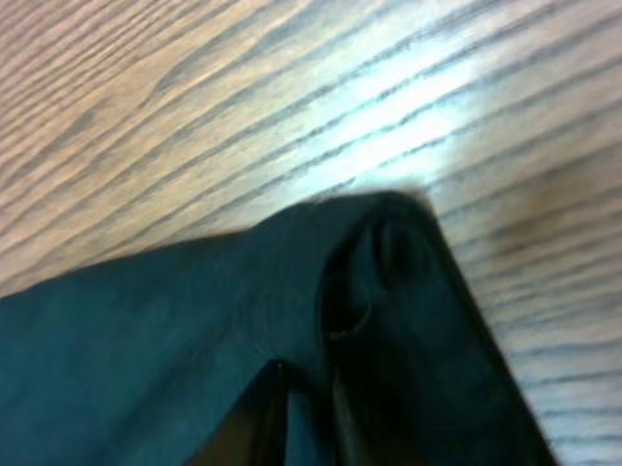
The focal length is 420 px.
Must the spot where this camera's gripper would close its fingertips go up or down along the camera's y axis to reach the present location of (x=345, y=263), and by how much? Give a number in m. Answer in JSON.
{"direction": "up", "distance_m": 0.025}

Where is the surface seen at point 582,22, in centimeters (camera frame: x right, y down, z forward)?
(6.9, -5.3, 10.6)

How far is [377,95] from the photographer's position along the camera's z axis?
125mm

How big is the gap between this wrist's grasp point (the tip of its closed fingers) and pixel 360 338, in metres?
0.042

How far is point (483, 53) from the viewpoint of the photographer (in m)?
0.114

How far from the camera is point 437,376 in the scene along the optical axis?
129 millimetres

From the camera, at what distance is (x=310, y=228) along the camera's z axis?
0.134 m

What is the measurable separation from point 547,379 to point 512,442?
22mm

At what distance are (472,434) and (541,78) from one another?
0.105 metres

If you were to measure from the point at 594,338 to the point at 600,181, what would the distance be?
0.142 feet

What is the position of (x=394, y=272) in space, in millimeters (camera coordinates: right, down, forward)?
(25, 12, 128)

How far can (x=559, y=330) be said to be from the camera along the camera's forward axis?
119 millimetres

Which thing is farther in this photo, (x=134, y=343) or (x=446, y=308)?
(x=134, y=343)

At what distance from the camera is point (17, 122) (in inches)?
6.77

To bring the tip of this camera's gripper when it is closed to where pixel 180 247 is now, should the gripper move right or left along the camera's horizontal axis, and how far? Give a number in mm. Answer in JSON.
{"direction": "left", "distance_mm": 47}

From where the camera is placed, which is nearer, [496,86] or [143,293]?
[496,86]

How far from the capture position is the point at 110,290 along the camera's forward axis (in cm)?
16.6

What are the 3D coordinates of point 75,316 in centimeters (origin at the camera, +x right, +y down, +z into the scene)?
(-9.9, 3.5, 17.4)

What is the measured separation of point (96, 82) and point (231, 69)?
58 mm

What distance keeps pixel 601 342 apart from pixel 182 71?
15.4 cm

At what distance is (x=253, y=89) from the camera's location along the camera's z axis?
0.449ft

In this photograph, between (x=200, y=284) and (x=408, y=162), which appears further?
(x=200, y=284)

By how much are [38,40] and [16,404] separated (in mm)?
167

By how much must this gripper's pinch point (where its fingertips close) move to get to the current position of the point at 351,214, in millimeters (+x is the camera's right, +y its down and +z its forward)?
(14, -40, 33)

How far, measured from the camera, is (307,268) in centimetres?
13.3
